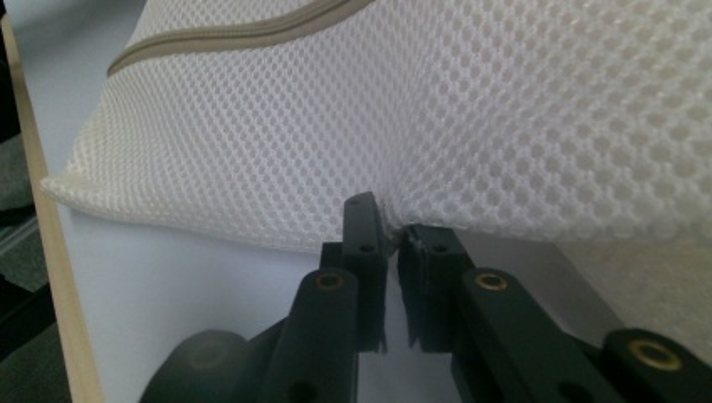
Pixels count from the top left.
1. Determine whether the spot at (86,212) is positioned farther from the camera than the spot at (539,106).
yes
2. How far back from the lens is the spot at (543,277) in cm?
9.8
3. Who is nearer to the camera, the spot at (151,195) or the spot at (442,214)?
spot at (442,214)
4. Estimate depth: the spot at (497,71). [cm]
8.4
